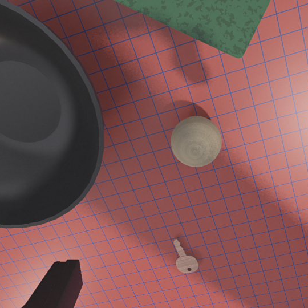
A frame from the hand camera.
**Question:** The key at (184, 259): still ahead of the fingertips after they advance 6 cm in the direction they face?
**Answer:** Yep.

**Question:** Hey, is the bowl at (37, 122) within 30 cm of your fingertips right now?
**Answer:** Yep.

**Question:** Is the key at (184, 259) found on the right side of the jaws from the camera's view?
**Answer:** Nope.

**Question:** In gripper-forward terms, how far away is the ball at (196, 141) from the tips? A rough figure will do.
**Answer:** 0.11 m.

